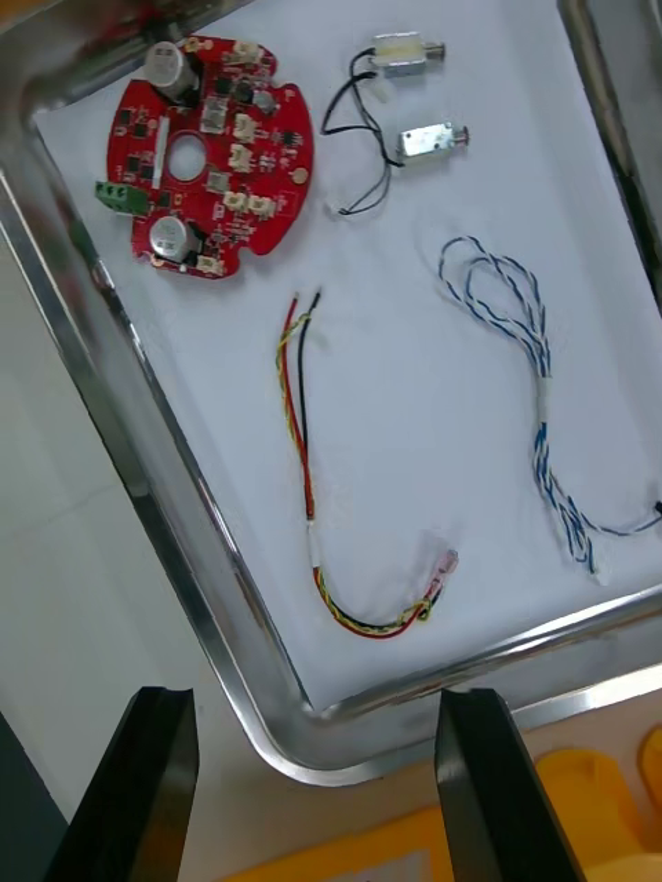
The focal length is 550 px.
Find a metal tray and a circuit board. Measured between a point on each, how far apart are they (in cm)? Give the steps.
Metal tray: pixel (68, 50), depth ~ 21.0 cm
Circuit board: pixel (258, 163), depth ~ 21.3 cm
Offset across the image ~ 8.6 cm
Depth offset = 21.3 - 21.0 = 0.3 cm
Total distance = sqrt(offset across the image**2 + depth offset**2) = sqrt(8.6**2 + 0.3**2) = 8.6 cm
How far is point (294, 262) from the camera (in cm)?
23.2
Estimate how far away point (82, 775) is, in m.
0.29
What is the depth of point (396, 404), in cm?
24.0
